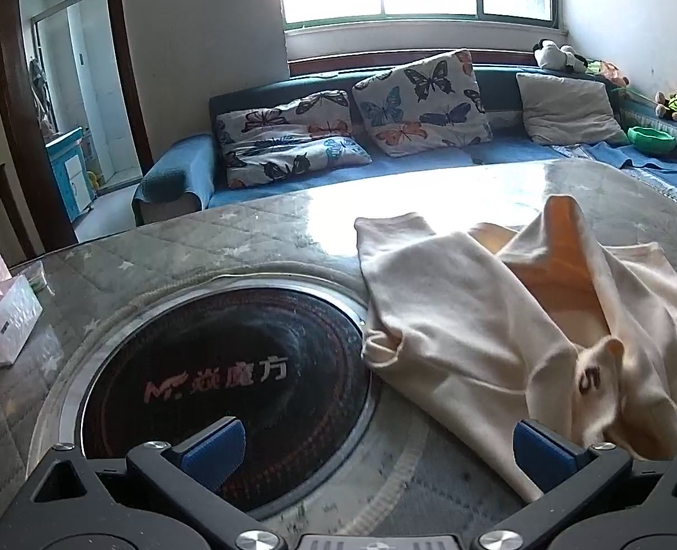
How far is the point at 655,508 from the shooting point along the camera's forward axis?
0.169 feet

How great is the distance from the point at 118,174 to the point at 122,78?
2.325 meters

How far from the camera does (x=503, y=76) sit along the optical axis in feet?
6.312

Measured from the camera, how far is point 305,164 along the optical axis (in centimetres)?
165.3

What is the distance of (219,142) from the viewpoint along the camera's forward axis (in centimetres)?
181.8

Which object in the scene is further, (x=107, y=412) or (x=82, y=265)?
(x=82, y=265)

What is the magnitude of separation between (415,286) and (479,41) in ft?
9.315

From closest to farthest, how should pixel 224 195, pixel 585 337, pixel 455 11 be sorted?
pixel 585 337
pixel 224 195
pixel 455 11

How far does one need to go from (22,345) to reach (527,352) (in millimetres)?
473

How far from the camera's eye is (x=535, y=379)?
193 mm

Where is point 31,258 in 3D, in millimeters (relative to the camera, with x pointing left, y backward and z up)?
(1878, -2049, 161)

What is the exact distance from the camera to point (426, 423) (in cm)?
23.2

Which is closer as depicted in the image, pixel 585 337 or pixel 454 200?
pixel 585 337

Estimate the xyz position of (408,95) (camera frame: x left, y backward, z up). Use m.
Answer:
(-0.311, -1.831, 0.850)

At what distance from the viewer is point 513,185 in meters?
0.525

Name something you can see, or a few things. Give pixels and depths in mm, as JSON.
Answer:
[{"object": "quilted table", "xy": [96, 273], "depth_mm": 467}, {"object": "crumpled cream garment", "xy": [501, 335], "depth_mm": 252}, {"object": "round black cooktop", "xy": [225, 375], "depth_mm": 293}]

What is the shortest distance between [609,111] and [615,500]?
98.89 inches

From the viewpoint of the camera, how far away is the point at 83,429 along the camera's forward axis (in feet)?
0.846
